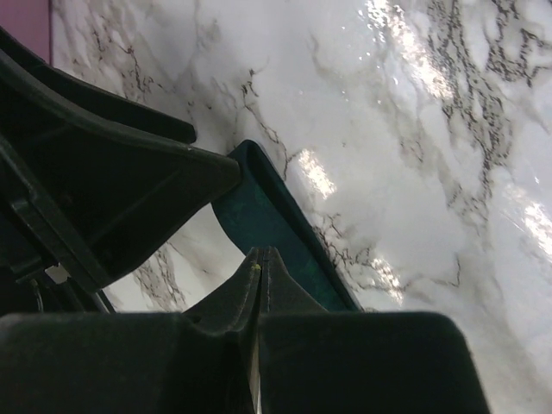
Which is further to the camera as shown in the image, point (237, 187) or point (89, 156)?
point (237, 187)

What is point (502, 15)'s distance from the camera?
0.140 metres

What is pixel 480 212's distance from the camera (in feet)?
0.525

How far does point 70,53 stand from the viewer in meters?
0.245

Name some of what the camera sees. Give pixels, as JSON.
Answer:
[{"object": "tie", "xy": [259, 215]}]

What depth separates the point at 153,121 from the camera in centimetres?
19.2

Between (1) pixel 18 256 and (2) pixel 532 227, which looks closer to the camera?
(1) pixel 18 256

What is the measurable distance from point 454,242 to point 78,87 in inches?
7.92

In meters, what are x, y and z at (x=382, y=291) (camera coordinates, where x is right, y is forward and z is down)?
(0.058, 0.189, 0.047)

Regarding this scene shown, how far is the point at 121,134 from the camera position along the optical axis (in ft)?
0.400

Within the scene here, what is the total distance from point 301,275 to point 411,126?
0.097m

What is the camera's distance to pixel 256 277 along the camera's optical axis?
10.4 cm

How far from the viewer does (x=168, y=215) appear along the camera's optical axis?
0.500 feet

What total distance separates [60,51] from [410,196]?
0.265 meters

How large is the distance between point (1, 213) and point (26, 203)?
20 mm

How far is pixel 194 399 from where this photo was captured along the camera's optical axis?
0.040 m

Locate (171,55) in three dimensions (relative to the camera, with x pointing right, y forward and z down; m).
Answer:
(-0.067, 0.210, -0.096)

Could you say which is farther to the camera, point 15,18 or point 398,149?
point 15,18
